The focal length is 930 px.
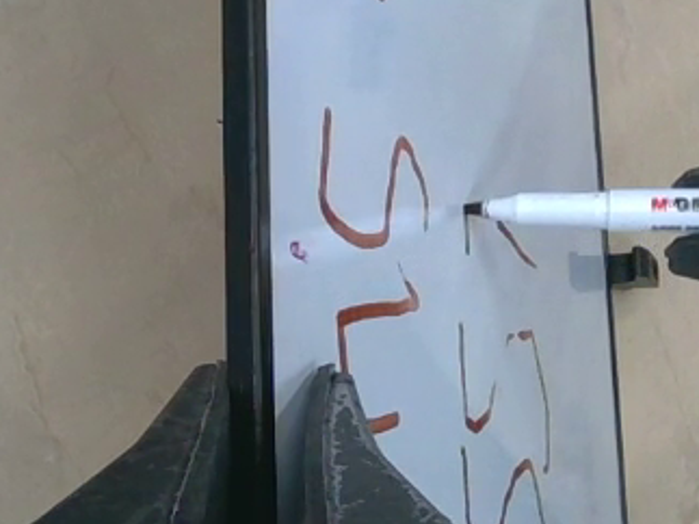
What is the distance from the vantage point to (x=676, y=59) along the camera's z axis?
452 millimetres

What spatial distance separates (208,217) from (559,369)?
148 millimetres

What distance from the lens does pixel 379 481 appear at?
97 mm

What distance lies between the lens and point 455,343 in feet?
0.683

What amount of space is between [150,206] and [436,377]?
0.194m

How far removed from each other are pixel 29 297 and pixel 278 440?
0.237 meters

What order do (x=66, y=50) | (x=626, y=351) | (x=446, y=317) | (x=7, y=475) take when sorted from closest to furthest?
1. (x=446, y=317)
2. (x=7, y=475)
3. (x=66, y=50)
4. (x=626, y=351)

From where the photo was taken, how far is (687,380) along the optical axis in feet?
1.427

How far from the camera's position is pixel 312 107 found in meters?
0.151

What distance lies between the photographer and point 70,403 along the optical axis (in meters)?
0.340

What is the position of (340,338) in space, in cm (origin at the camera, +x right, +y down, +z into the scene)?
(-0.2, 1.2, 15.3)

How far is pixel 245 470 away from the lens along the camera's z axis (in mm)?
123

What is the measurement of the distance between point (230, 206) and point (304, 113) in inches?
0.94

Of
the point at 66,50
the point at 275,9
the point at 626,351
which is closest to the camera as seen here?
the point at 275,9

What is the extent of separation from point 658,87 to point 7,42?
0.295 m

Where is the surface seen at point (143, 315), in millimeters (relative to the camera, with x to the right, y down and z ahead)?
(-79, 20, 352)

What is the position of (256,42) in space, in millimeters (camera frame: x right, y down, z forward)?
(-14, -33, 138)

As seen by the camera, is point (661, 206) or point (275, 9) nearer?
point (275, 9)

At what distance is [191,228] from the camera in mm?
362

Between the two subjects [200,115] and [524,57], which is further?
[200,115]

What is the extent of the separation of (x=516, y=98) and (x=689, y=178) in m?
0.073

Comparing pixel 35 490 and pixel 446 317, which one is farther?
pixel 35 490

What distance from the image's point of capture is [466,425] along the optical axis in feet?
0.690
